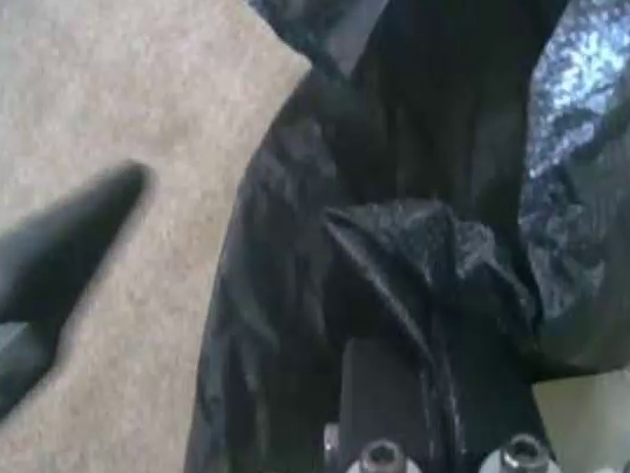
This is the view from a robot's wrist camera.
How far does the camera sit from the point at 47,407? Measure in cm.
Answer:
59.5 centimeters
From this vantage point, how far off is the point at 124,285? Measure in cm.
Answer:
61.2 centimeters
Distance from camera: which is greater, the point at 112,53 or the point at 201,190?
Answer:
The point at 112,53
